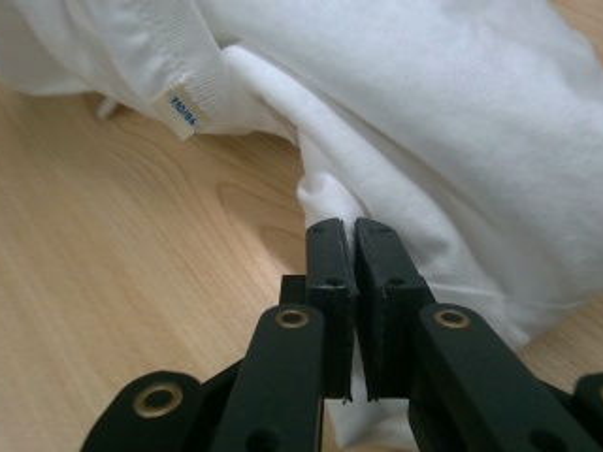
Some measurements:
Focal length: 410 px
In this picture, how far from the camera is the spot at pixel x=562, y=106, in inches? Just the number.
3.2
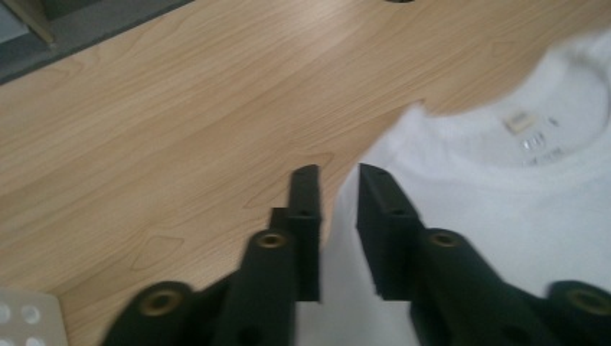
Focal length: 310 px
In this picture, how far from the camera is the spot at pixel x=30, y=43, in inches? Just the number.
42.8
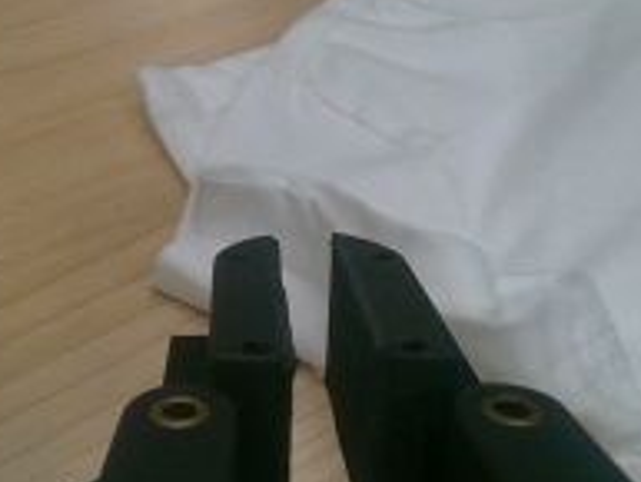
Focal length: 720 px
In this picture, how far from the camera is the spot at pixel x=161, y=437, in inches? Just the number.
2.6
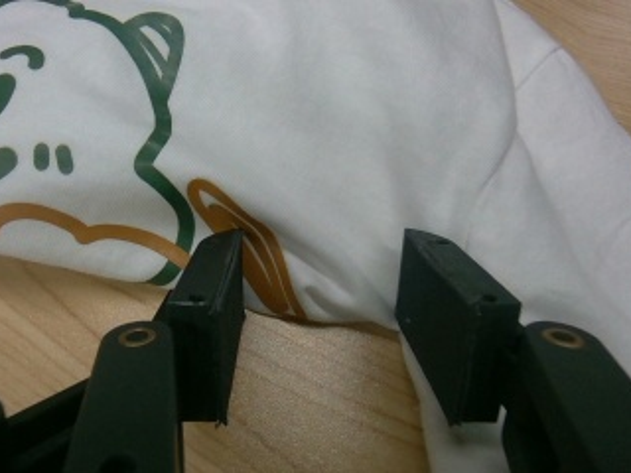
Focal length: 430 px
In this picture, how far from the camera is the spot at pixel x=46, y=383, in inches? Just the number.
3.8
